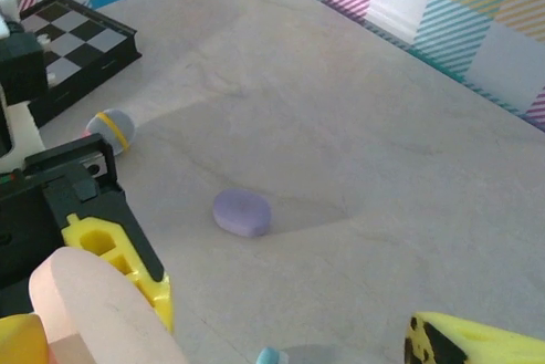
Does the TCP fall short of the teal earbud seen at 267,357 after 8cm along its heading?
Yes

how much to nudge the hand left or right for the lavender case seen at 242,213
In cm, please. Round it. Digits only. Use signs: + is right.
2

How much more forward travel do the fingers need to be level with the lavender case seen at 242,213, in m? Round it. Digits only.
0.30

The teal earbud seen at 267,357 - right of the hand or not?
Yes

